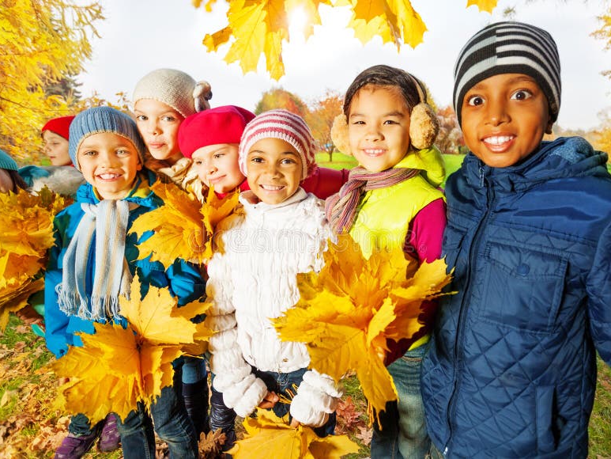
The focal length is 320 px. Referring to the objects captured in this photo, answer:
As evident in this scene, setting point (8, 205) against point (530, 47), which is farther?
point (8, 205)

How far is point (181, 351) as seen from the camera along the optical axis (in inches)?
51.8

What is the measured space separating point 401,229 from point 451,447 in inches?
36.8

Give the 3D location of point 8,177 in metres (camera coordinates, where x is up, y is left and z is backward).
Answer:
(0.38, 2.17, -2.32)

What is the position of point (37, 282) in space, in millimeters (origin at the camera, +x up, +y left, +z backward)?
(-312, 1568, -1855)

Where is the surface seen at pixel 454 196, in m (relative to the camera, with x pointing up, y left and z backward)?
(0.14, -0.63, -1.34)

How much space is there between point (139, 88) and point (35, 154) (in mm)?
4032

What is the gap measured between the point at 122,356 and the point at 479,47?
71.8 inches

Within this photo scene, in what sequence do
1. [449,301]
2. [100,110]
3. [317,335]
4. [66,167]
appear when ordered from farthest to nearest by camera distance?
[66,167] > [100,110] > [449,301] > [317,335]

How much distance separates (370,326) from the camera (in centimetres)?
104

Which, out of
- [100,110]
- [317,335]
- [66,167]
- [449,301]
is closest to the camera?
[317,335]

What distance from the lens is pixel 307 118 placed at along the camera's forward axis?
7390 mm

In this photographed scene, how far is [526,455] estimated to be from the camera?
3.83 ft

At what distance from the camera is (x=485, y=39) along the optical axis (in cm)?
117

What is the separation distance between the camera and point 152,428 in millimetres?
2016

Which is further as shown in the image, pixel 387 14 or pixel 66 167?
pixel 66 167

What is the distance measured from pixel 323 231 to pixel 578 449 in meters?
1.28

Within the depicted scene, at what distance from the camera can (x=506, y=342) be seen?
114cm

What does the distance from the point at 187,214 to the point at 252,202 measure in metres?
0.32

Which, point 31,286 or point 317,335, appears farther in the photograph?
point 31,286

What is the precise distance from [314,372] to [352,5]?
5.77 ft

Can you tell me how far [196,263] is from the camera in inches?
68.0

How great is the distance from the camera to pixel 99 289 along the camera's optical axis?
170 centimetres
